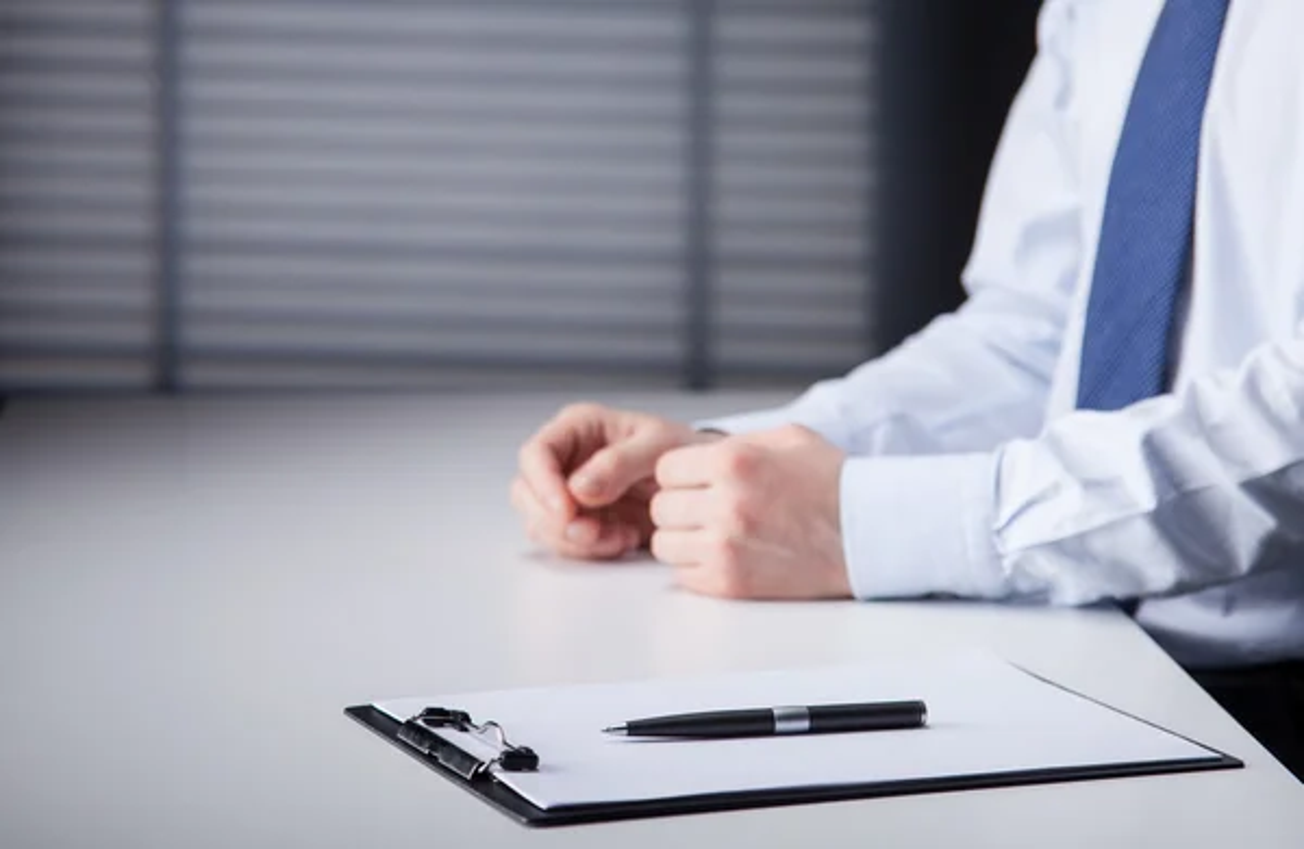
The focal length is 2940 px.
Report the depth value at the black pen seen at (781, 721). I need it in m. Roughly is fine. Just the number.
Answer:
1.24
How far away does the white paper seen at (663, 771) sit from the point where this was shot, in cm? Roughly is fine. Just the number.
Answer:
119
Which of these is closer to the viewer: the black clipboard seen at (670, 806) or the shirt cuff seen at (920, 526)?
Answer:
black clipboard
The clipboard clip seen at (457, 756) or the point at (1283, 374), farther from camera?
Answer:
point at (1283, 374)
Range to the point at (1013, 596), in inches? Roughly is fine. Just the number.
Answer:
60
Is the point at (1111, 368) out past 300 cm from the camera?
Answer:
nope
